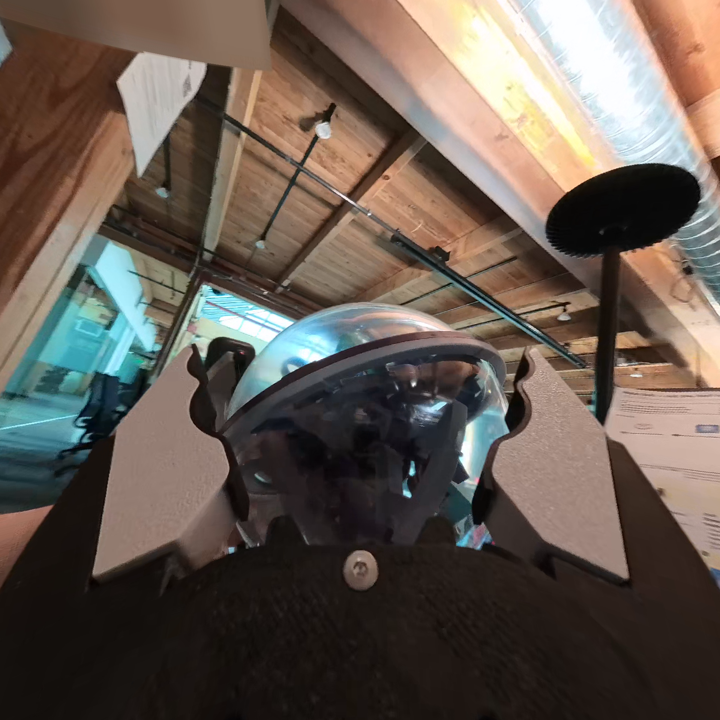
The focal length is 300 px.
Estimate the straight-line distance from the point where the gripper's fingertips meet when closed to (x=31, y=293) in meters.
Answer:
0.754

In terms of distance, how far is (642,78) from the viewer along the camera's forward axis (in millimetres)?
1276

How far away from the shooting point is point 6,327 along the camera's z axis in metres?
0.536

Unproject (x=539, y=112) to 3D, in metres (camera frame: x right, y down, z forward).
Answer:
(0.990, -1.361, 1.663)

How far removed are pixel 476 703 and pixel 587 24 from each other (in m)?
1.931

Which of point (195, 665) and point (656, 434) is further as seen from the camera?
point (656, 434)

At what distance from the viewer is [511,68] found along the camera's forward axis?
1.517 meters

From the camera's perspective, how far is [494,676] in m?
0.039

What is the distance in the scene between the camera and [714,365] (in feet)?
11.835

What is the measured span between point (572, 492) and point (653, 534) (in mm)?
14

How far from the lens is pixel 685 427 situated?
0.518 meters

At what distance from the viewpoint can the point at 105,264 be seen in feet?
15.423

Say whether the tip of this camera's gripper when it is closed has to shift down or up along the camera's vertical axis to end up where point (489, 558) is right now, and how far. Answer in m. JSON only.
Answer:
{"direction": "down", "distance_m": 0.048}

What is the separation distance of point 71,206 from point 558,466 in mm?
851

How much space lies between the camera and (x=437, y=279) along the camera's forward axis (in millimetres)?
4371

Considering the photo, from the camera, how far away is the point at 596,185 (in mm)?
957

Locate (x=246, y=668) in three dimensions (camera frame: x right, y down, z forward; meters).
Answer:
(-0.015, 0.041, 0.040)

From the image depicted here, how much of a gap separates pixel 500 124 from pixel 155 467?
7.739ft

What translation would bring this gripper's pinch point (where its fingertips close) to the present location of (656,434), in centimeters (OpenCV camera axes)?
(52.8, 14.7, 38.5)

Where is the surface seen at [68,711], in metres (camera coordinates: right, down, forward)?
(-0.037, 0.044, 0.038)

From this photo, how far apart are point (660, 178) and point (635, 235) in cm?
20.9

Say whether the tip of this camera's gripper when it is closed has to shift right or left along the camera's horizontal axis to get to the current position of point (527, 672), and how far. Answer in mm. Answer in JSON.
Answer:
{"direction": "right", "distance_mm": 22}

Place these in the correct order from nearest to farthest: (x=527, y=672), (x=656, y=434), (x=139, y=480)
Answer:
(x=527, y=672) < (x=139, y=480) < (x=656, y=434)

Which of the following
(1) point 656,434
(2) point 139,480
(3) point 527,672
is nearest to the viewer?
(3) point 527,672

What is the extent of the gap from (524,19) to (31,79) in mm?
1642

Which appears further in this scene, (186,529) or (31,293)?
(31,293)
